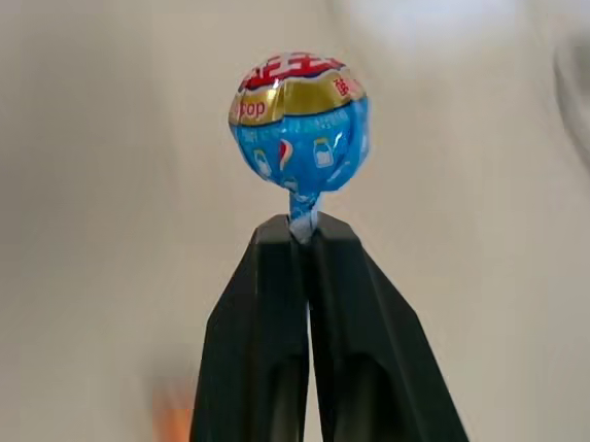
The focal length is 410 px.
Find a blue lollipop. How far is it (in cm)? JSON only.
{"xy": [299, 123], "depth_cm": 8.0}
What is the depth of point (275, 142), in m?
0.081
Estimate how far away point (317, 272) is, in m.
0.074
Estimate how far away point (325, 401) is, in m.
0.066
